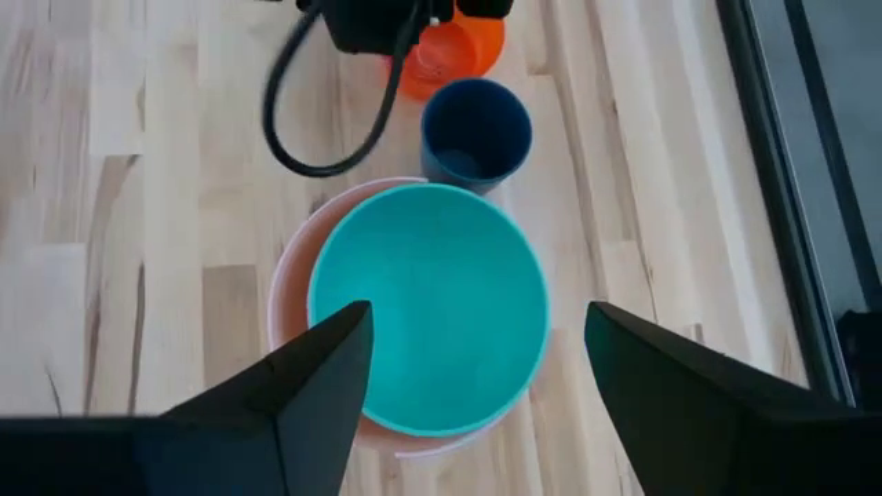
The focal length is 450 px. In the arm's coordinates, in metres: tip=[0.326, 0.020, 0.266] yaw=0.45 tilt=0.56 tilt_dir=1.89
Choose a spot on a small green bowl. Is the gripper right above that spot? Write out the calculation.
Small green bowl: pixel (427, 254)
Where the gripper would land: (428, 334)
Error right in the picture ≈ -0.002 m
Error up in the picture ≈ 0.059 m
Picture right, in the arm's axes = (cos(yaw), sin(yaw)) = (cos(0.45), sin(0.45)) = (0.900, 0.435)
Picture up, in the arm's axes = (-sin(yaw), cos(yaw)) = (-0.435, 0.900)
Move = error right · picture right + error up · picture up = -0.002 · (0.900, 0.435) + 0.059 · (-0.435, 0.900) = (-0.027, 0.052) m
Goal = tip + move = (0.326, 0.020) + (-0.027, 0.052) = (0.299, 0.072) m
Length of the move = √((-0.027)² + 0.052²) = 0.059 m
Lined up (within 0.02 m)? 0.059 ≥ 0.02, so no
